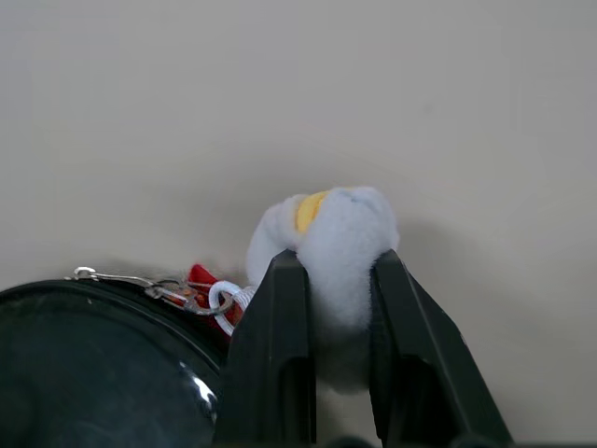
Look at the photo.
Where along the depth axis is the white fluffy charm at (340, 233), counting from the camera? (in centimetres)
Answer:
7.7 centimetres
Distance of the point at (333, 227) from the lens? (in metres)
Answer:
0.078 metres
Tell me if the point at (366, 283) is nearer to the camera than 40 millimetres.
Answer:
no
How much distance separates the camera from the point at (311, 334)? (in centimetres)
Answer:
6.5 centimetres
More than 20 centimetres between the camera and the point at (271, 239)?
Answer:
no
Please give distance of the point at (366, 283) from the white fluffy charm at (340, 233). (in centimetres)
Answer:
1.1 centimetres
